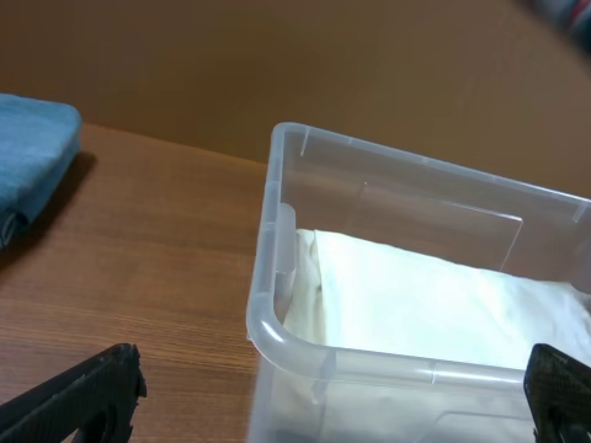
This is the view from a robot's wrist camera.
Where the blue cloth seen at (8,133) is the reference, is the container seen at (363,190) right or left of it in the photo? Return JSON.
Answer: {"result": "right"}
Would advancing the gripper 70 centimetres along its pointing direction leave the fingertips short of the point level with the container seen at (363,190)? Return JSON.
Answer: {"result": false}
